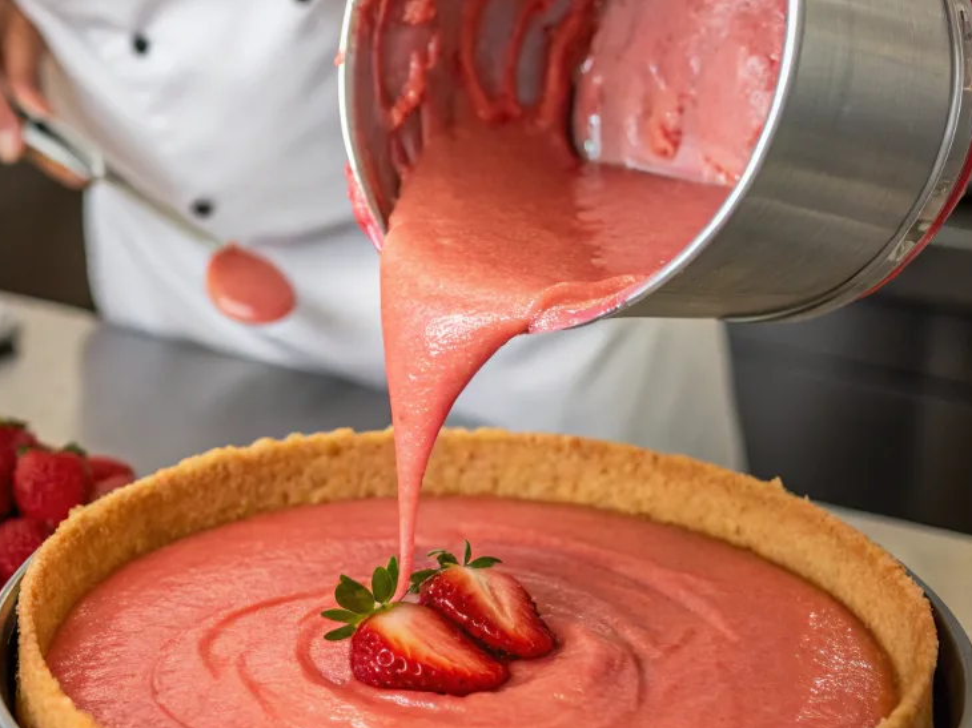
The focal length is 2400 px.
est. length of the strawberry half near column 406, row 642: 5.2 cm
